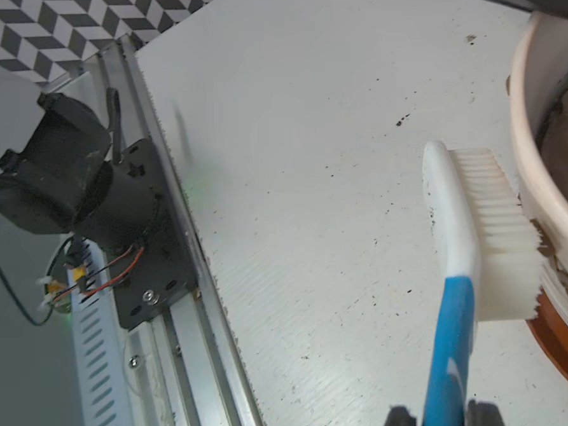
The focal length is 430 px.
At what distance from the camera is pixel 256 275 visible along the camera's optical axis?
0.39 metres

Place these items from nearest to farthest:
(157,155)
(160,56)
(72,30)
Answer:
(157,155) → (160,56) → (72,30)

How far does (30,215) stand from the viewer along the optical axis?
0.38m

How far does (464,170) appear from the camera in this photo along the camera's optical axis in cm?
13.4

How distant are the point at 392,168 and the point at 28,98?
0.26 metres

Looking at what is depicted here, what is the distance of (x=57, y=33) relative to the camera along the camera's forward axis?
24.67 inches

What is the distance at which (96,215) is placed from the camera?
0.41m

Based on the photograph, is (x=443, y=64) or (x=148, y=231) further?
(x=148, y=231)

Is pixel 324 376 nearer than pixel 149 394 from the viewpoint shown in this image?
Yes

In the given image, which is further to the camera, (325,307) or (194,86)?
(194,86)

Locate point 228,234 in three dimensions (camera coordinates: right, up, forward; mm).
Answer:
(-43, -17, 416)

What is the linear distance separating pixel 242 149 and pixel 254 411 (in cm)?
22.3

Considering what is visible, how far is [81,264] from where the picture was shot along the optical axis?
1.522 ft

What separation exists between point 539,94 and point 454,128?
168 millimetres

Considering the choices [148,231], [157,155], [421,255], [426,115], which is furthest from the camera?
[157,155]

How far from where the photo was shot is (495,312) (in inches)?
4.37

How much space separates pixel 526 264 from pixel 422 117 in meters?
0.28

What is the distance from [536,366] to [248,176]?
29.2 cm

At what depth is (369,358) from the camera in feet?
1.02

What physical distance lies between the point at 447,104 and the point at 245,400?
0.908 ft

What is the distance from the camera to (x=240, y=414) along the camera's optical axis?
1.132ft

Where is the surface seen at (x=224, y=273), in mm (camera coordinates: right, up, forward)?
(-44, -48, 401)

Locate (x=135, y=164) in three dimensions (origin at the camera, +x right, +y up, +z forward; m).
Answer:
(-0.142, 0.048, 0.494)
